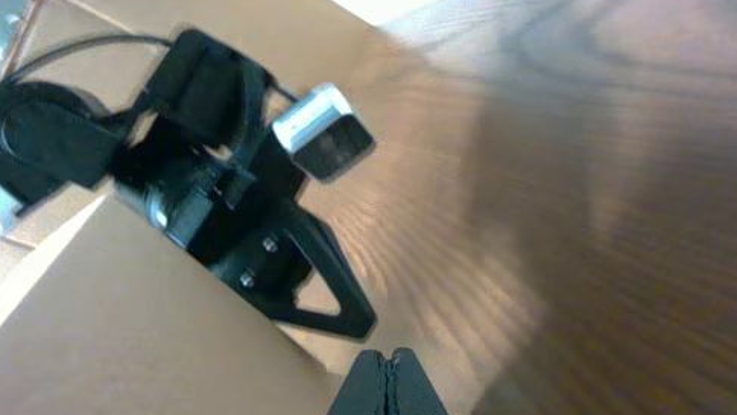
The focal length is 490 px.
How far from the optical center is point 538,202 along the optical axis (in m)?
0.31

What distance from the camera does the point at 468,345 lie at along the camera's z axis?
318mm

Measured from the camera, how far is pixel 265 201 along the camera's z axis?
9.86 inches

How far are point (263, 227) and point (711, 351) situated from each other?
0.20 meters

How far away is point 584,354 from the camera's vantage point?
0.780 ft

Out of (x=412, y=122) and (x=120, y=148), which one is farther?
(x=412, y=122)

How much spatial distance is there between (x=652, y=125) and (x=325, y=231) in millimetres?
180

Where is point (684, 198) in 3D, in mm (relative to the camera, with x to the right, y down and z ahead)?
(145, -4, 220)

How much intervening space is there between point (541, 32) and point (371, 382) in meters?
0.37

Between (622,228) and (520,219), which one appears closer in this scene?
(622,228)

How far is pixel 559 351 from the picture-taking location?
251 millimetres

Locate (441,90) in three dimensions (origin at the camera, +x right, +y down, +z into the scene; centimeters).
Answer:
(7.5, -12.0, 50.5)

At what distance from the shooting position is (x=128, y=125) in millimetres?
292

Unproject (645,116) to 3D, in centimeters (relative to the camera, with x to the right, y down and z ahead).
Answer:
(14.8, -4.9, 25.8)

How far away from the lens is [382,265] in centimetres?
47.8

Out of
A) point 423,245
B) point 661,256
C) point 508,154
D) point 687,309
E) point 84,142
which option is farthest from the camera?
point 423,245

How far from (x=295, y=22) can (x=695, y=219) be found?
79.4 centimetres

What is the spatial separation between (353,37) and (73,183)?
0.70 metres

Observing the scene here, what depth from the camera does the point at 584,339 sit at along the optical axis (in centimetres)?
24.1

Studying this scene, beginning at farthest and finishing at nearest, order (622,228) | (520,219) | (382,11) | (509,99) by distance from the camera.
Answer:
(382,11) → (509,99) → (520,219) → (622,228)

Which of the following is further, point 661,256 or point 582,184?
point 582,184

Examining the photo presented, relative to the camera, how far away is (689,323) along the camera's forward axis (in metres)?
0.20

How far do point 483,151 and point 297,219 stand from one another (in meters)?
0.20
